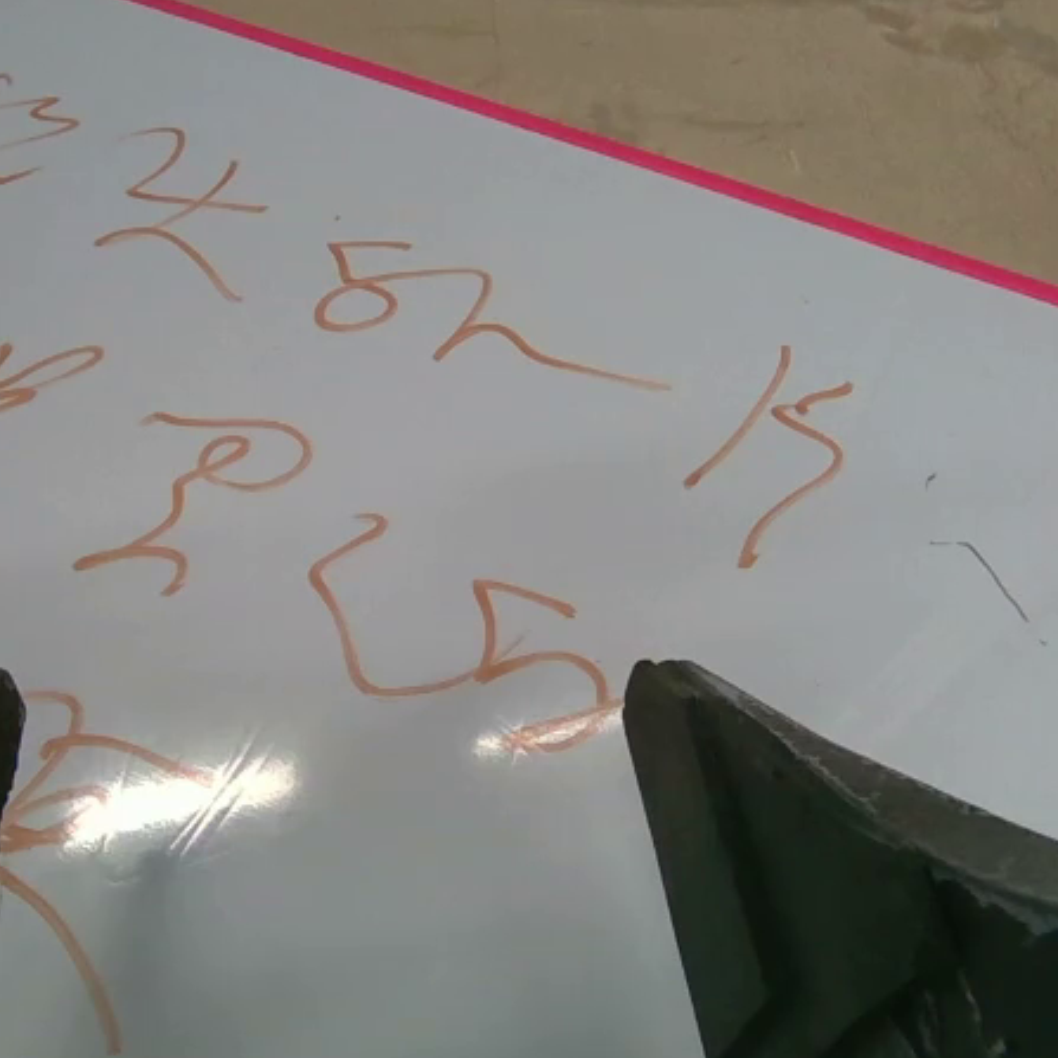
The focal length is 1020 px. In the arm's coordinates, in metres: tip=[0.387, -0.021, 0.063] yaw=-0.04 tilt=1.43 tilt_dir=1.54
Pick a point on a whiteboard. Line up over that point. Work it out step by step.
Whiteboard: pixel (67, 342)
Where the gripper would land: (364, 787)
Gap right in the picture: about -0.073 m
Gap up in the picture: about 0.110 m
Picture right, in the arm's axes = (cos(yaw), sin(yaw)) = (cos(-0.04), sin(-0.04)) = (0.999, -0.040)
Picture up, in the arm's axes = (-sin(yaw), cos(yaw)) = (0.040, 0.999)
Move = gap right * picture right + gap up * picture up = -0.073 * (0.999, -0.040) + 0.110 * (0.040, 0.999) = (-0.069, 0.113) m
Target = tip + move = (0.387, -0.021) + (-0.069, 0.113) = (0.318, 0.092) m
Distance to move = sqrt((-0.069)^2 + 0.113^2) = 0.132 m
Lined up before moving (within 0.02 m)? 0.132 >= 0.02, so no
